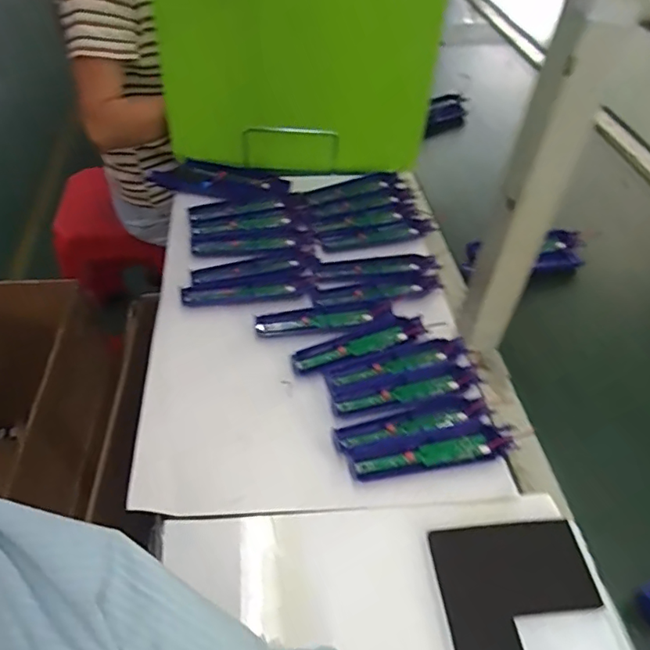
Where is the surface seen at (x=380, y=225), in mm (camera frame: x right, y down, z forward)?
(82, -149, 798)

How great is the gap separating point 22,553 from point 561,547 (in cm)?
43.6

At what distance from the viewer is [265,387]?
23.13 inches

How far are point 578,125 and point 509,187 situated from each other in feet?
0.254

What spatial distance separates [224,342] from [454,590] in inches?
13.57

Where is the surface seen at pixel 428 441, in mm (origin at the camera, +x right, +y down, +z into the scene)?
(104, 118, 546)

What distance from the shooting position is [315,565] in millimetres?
490

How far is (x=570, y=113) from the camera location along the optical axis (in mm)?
441

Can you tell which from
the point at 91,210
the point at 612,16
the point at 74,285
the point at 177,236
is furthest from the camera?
the point at 91,210

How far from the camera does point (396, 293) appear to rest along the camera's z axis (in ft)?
2.267

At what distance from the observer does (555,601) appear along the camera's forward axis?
1.515 feet

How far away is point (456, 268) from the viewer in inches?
28.33

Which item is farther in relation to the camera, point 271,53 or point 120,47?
point 120,47

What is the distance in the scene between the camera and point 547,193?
1.642ft

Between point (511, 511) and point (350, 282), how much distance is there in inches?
13.05

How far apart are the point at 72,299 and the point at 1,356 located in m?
0.213

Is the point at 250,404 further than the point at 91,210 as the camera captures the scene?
No

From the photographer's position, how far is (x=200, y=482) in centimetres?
50.5

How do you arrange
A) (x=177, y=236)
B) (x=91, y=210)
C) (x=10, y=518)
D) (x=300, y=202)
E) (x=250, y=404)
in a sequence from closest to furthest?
(x=10, y=518) < (x=250, y=404) < (x=177, y=236) < (x=300, y=202) < (x=91, y=210)

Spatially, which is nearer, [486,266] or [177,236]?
[486,266]

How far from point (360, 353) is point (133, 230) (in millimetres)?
740

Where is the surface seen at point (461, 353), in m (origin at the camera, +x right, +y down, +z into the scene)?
(0.158, 0.033, 0.624)

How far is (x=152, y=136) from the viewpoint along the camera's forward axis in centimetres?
94.8
